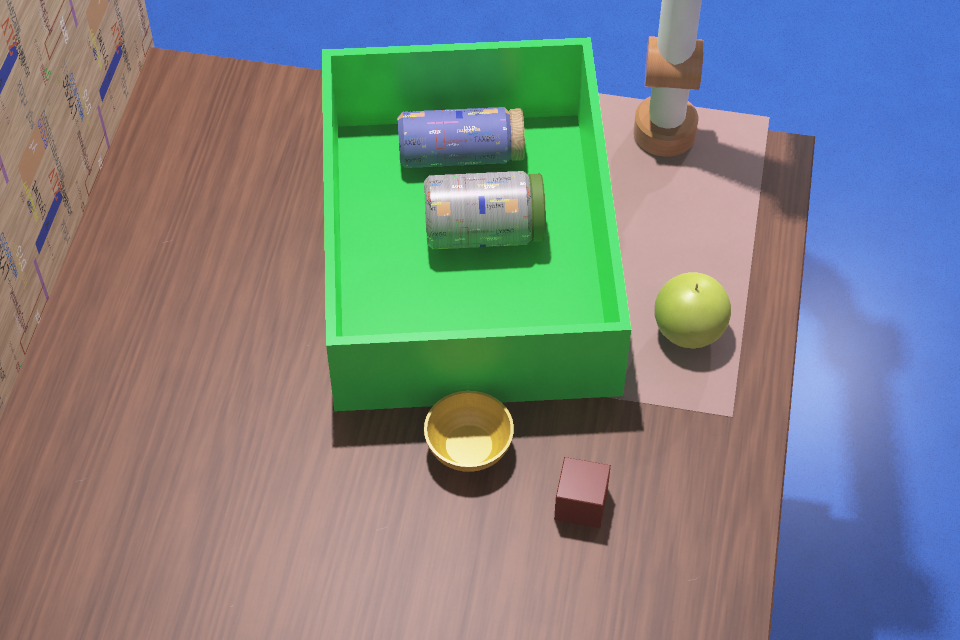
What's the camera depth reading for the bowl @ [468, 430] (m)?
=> 1.77
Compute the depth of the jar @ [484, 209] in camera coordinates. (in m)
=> 1.85
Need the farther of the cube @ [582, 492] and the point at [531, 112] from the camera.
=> point at [531, 112]
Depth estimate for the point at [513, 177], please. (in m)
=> 1.86
